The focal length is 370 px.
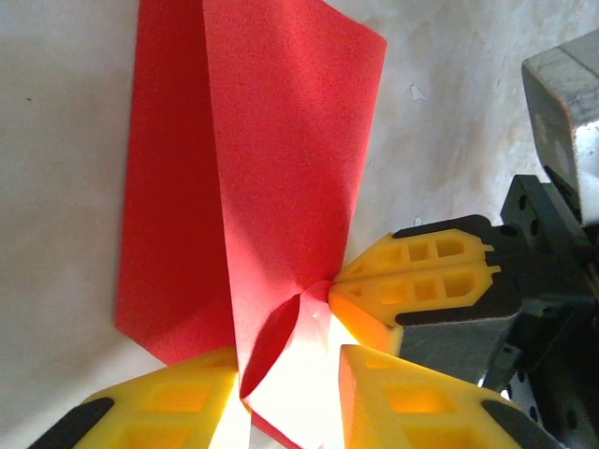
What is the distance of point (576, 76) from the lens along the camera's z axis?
3.75 inches

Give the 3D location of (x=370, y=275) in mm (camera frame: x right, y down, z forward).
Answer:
(31, 19, 150)

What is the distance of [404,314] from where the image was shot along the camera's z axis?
128 millimetres

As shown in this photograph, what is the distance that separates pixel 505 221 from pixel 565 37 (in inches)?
11.65

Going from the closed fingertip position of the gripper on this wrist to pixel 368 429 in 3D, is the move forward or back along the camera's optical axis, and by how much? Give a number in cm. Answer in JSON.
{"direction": "back", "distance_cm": 3.1}

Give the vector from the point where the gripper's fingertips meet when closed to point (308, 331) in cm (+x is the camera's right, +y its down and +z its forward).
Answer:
(0.5, 0.7, 5.3)

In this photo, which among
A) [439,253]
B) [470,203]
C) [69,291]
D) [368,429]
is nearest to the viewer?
[368,429]

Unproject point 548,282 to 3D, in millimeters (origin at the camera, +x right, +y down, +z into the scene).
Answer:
(82, 18, 117)

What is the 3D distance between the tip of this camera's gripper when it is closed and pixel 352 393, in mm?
21

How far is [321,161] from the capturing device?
0.433 ft

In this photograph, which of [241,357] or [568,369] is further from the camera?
[568,369]

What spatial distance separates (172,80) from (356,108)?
0.076m

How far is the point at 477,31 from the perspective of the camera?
20.3cm

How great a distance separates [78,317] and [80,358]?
11mm

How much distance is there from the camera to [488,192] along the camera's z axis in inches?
11.40

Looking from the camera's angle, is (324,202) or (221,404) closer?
(221,404)

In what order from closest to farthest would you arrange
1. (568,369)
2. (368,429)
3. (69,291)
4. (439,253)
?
(368,429), (69,291), (568,369), (439,253)

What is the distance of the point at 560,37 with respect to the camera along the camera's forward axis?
12.89 inches

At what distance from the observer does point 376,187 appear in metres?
0.168

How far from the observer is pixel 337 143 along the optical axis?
0.447 feet

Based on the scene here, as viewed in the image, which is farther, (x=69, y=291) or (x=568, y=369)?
(x=568, y=369)

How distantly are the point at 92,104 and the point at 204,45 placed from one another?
0.030 meters

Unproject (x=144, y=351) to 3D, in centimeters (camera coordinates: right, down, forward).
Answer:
(-4.2, 3.5, 10.3)

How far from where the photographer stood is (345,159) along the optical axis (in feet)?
0.469

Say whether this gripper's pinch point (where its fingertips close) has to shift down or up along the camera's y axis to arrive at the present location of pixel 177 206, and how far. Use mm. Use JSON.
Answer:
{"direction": "up", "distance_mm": 40}

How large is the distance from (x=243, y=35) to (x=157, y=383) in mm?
86

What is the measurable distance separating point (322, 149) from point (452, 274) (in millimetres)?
65
